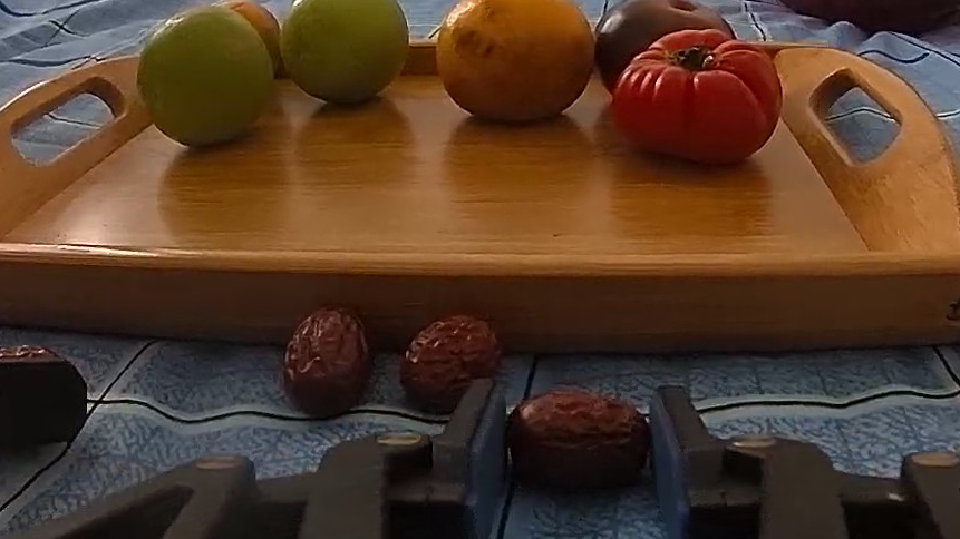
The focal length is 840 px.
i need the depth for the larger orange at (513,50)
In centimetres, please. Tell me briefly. 32.2 centimetres from the camera.
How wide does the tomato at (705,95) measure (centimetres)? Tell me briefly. It's about 5.9 centimetres across.
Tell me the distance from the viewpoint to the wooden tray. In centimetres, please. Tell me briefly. I'd say 27.0 centimetres.
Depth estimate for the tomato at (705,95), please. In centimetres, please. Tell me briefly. The depth is 28.5 centimetres.
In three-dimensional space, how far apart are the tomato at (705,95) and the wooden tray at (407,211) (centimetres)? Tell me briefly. Roughly 10.9 centimetres.
